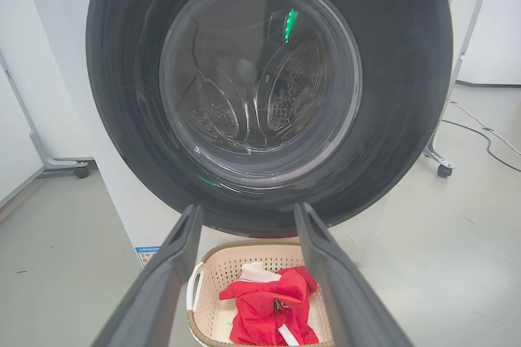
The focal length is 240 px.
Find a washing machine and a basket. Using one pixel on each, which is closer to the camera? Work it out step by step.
Washing machine: at (269, 99), depth ≈ 42.1 cm
Basket: at (276, 253), depth ≈ 53.1 cm
Depths: 42.1 < 53.1
Closer: washing machine
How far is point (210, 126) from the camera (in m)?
0.440
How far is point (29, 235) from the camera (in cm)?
75.5
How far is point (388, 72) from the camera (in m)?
0.309
